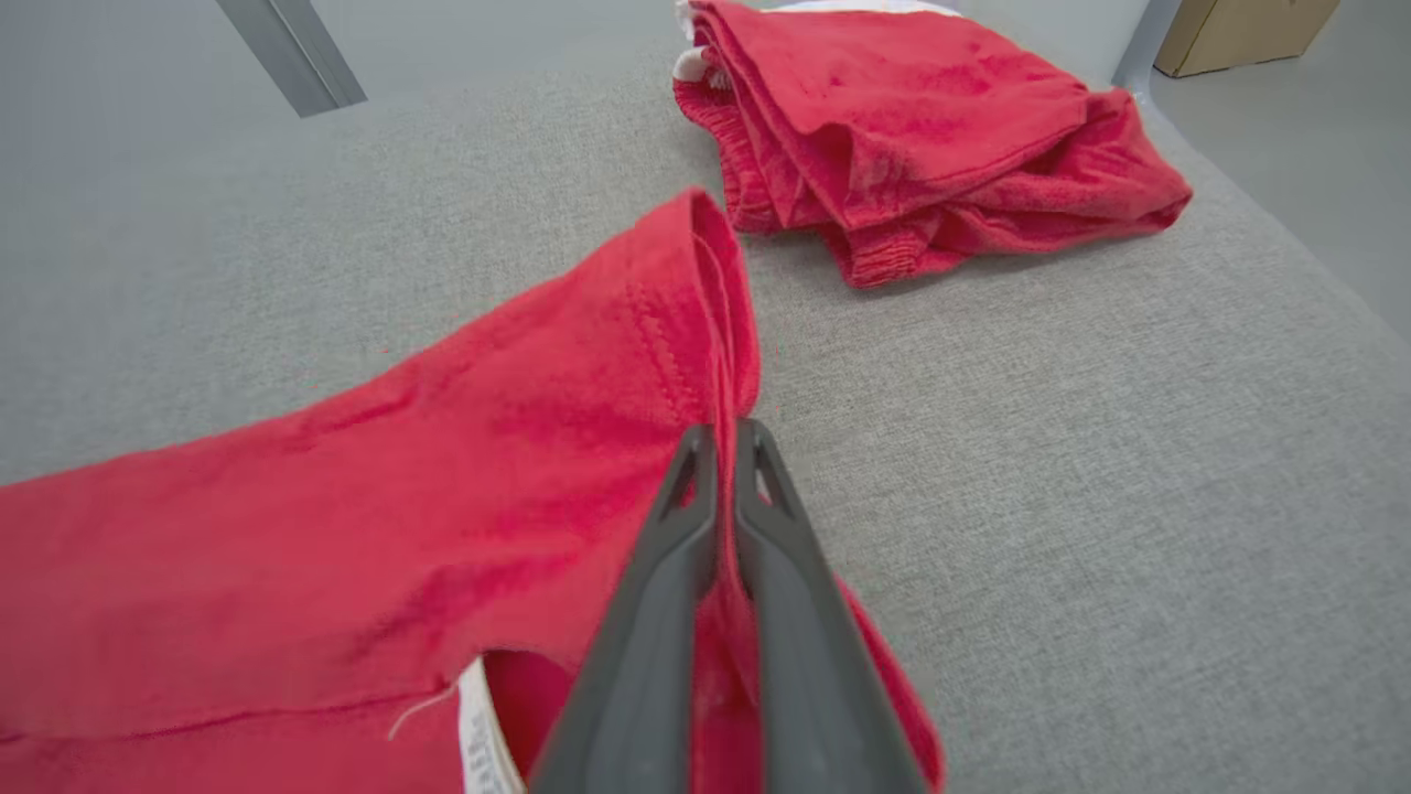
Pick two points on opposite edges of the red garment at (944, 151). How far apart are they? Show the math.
Physical span ≈ 15.4 cm
Endpoints: (718, 140), (1163, 162)
Span in pixels = √((1163 − 718)² + (162 − 140)²) = 446 px
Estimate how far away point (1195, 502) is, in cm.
15.0
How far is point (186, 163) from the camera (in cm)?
28.2
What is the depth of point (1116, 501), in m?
0.151
